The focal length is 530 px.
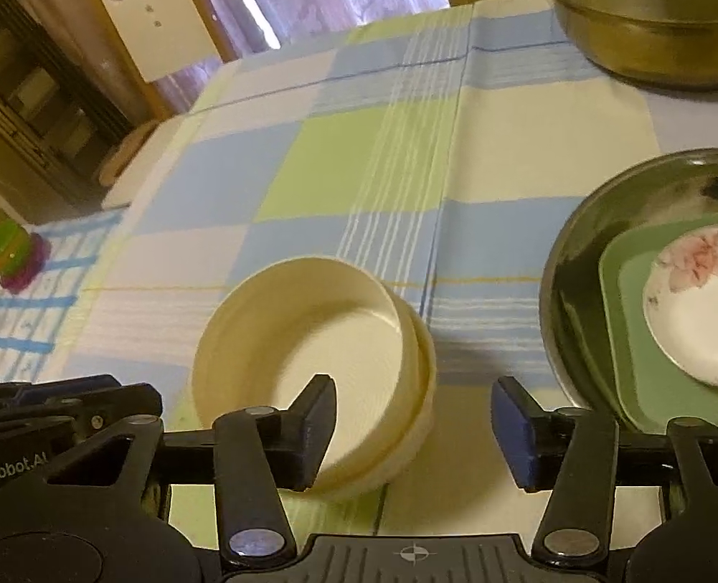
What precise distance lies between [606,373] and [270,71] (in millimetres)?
589

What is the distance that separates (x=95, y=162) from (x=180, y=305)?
2.063 m

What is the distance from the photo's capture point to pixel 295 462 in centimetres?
9.5

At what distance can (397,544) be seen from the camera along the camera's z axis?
0.059 m

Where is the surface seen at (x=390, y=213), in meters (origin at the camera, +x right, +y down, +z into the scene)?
(0.024, -0.061, 0.417)

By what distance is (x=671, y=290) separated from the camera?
266 mm

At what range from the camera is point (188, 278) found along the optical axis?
1.548 ft

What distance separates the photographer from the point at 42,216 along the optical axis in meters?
1.867

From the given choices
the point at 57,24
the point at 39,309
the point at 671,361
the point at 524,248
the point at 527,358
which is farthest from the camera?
the point at 57,24

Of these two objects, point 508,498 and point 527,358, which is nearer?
point 508,498

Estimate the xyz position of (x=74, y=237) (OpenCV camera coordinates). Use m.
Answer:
(-0.746, -0.128, 1.259)

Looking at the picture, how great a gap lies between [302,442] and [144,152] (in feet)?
5.342

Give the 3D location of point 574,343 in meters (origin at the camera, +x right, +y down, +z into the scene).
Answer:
(0.112, 0.029, 0.266)

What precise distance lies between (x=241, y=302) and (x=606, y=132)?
30.1cm

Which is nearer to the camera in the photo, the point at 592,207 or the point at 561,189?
the point at 592,207

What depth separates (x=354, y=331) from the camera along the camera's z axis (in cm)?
30.2

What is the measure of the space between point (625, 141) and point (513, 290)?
0.157m

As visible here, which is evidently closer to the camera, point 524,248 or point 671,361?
point 671,361

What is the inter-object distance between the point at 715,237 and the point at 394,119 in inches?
12.59

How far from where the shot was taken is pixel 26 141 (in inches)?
71.29

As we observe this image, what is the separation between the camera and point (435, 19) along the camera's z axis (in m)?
0.597

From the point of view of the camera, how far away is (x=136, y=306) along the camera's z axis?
48.0 centimetres

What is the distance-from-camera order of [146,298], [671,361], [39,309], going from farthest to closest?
1. [39,309]
2. [146,298]
3. [671,361]
